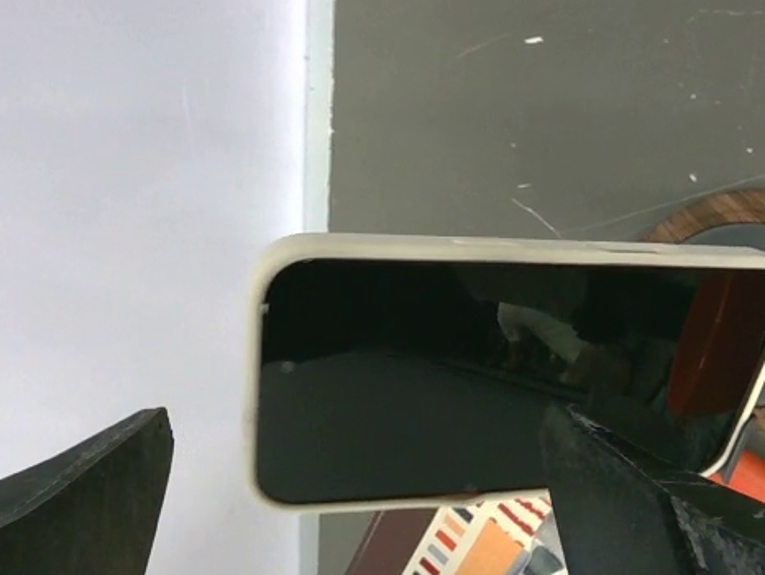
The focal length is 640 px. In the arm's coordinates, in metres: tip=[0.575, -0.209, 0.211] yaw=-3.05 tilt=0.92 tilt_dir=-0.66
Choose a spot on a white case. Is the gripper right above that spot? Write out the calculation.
White case: pixel (522, 378)
Going straight down, the gripper lands at: (393, 408)
Gap right in the image ≈ 0.017 m
Gap up in the image ≈ 0.004 m
Image right, in the arm's axes = (cos(yaw), sin(yaw)) = (cos(-3.05), sin(-3.05)) = (-0.996, -0.091)
Image up, in the arm's axes = (-sin(yaw), cos(yaw)) = (0.091, -0.996)
Move = gap right × image right + gap up × image up = 0.017 × (-0.996, -0.091) + 0.004 × (0.091, -0.996) = (-0.017, -0.006) m
Goal = tip + move = (0.575, -0.209) + (-0.017, -0.006) = (0.558, -0.215) m
Length of the move = √((-0.017)² + (-0.006)²) = 0.018 m
Lined up (within 0.02 m)? 0.018 < 0.02, so yes
